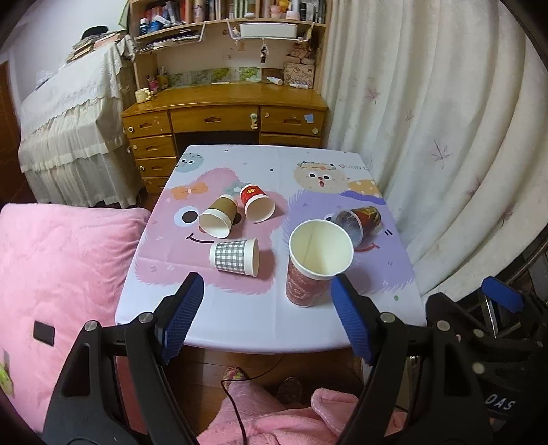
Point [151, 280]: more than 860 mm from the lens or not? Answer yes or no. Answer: No
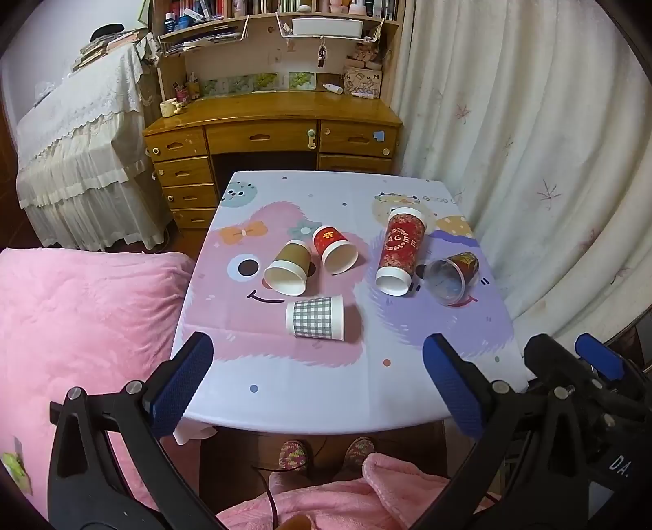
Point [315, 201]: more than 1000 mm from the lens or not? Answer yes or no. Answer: No
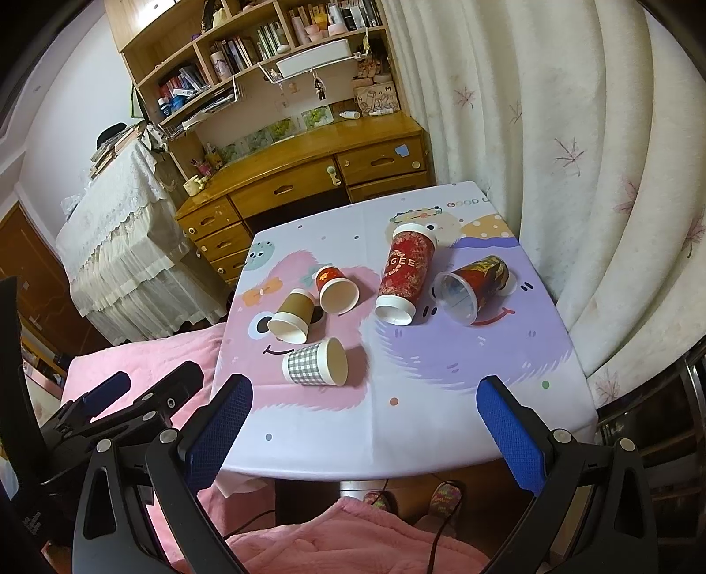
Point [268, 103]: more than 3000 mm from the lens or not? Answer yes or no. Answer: No
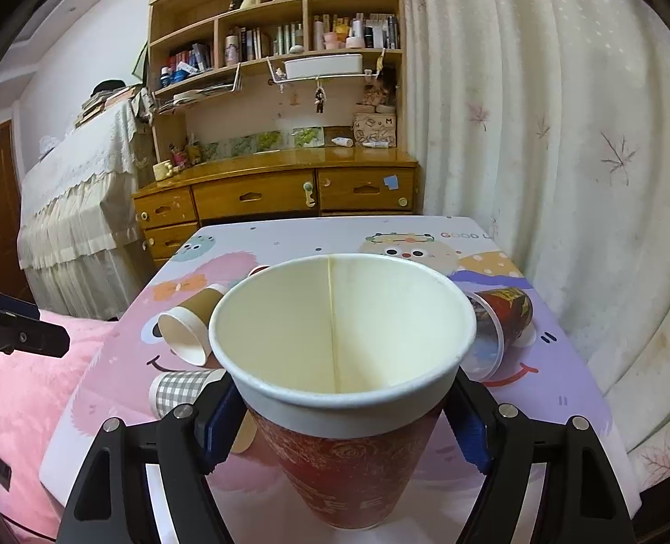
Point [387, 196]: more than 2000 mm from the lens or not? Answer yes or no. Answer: No
